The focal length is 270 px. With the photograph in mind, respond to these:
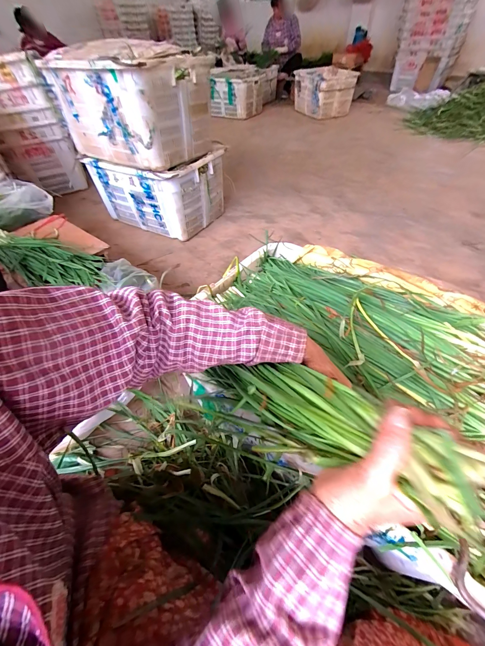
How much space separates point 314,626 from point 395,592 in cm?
53.7

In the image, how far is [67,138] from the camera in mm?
1459

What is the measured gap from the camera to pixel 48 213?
116.4cm

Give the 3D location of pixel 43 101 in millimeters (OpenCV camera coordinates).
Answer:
(-1005, -1121, 1366)

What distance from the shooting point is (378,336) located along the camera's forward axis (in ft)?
1.71

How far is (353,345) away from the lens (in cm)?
50.2

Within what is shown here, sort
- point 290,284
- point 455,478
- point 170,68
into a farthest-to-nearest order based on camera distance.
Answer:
point 170,68
point 290,284
point 455,478

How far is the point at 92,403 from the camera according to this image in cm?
28.3

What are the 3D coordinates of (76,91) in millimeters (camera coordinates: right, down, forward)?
(-607, -849, 991)

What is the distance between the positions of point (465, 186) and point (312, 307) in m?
1.89

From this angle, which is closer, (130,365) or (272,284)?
(130,365)

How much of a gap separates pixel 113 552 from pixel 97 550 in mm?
20

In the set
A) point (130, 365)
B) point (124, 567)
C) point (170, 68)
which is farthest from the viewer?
point (170, 68)

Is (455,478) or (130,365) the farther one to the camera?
(130,365)

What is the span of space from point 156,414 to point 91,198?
5.370 feet

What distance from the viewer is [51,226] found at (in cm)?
105.5

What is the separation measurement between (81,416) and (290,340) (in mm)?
253

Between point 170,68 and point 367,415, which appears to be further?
point 170,68

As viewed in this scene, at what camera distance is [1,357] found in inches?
8.33

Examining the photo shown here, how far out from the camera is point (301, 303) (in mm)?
599

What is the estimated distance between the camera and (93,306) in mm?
293

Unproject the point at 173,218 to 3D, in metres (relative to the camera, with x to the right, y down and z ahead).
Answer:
(-0.342, -0.516, 1.339)
